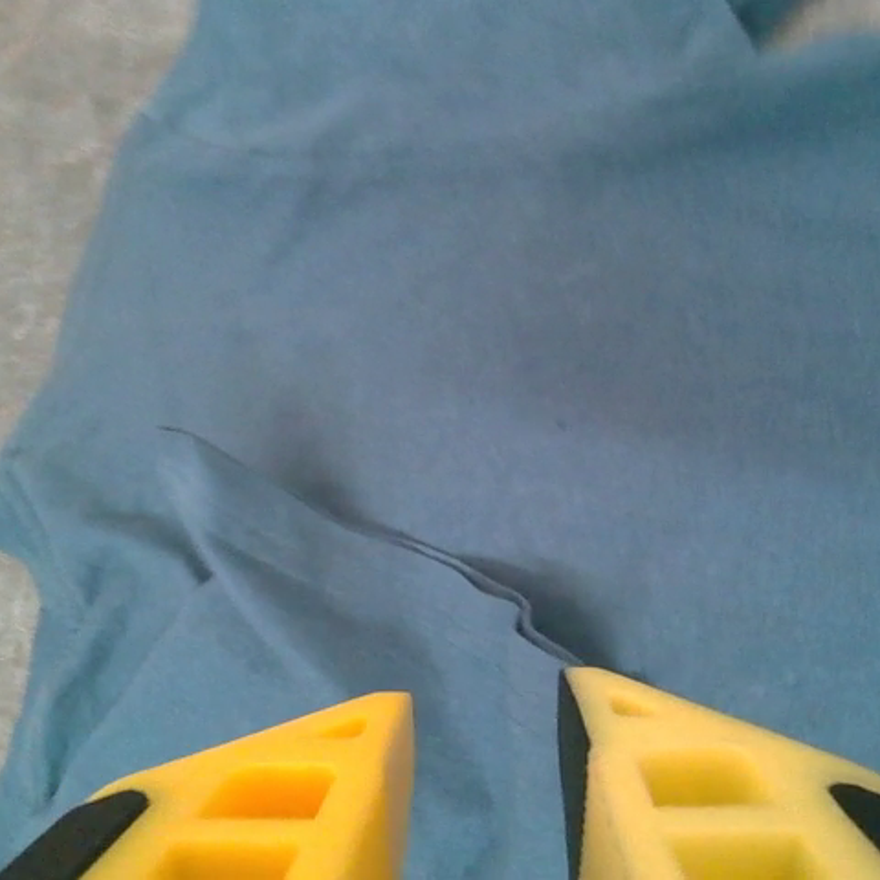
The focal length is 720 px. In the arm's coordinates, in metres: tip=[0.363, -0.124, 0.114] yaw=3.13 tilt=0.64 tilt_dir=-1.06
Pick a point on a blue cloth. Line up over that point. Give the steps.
Blue cloth: pixel (596, 330)
Spot straight below the gripper: (623, 610)
Gap right in the picture ≈ -0.004 m
Gap up in the picture ≈ 0.073 m
Picture right, in the arm's axes = (cos(yaw), sin(yaw)) = (cos(3.13), sin(3.13)) = (-1.000, 0.012)
Picture up, in the arm's axes = (-sin(yaw), cos(yaw)) = (-0.012, -1.000)
Move = gap right · picture right + gap up · picture up = -0.004 · (-1.000, 0.012) + 0.073 · (-0.012, -1.000) = (0.003, -0.073) m
Goal = tip + move = (0.363, -0.124) + (0.003, -0.073) = (0.366, -0.197) m
Distance to move = √(0.003² + (-0.073)²) = 0.073 m
Already lined up (within 0.02 m)? 0.073 ≥ 0.02, so no
